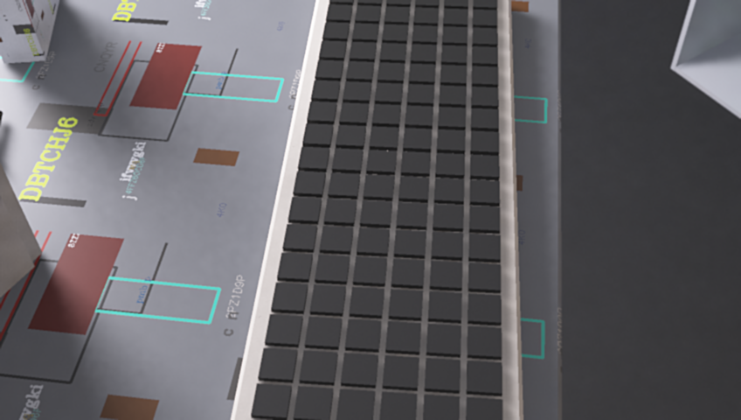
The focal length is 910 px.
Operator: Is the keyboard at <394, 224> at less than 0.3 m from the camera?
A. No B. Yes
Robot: A
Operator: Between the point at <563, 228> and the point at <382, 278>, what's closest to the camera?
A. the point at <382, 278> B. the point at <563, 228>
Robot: A
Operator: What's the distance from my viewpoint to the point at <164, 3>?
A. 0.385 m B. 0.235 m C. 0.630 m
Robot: C
